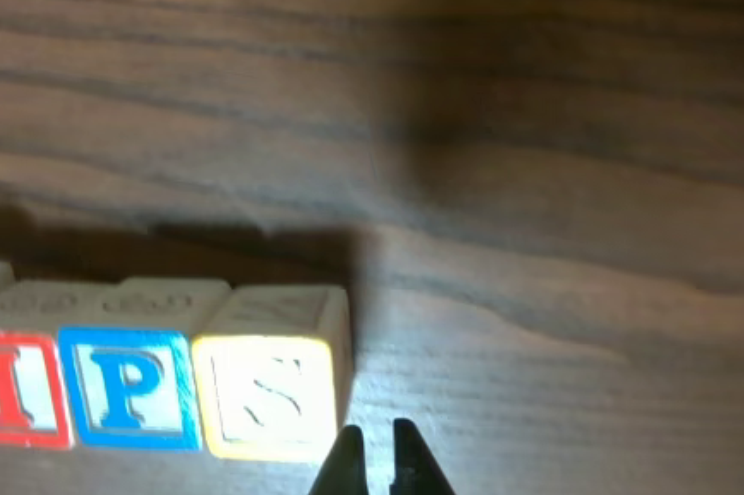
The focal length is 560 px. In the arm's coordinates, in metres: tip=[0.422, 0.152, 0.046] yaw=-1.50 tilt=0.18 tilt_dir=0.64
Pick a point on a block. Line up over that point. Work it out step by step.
Block: at (273, 345)
Going straight down, the gripper lands at: (381, 343)
Error right in the image ≈ -0.020 m
Error up in the image ≈ 0.012 m
Image right, in the arm's axes = (cos(yaw), sin(yaw)) = (cos(-1.50), sin(-1.50)) = (0.071, -0.997)
Image up, in the arm's axes = (-sin(yaw), cos(yaw)) = (0.997, 0.071)
Move = error right × image right + error up × image up = -0.020 × (0.071, -0.997) + 0.012 × (0.997, 0.071) = (0.011, 0.021) m
Target = tip + move = (0.422, 0.152) + (0.011, 0.021) = (0.433, 0.173) m
Distance to move = √(0.011² + 0.021²) = 0.024 m
Lined up already (within 0.02 m)? 0.024 ≥ 0.02, so no
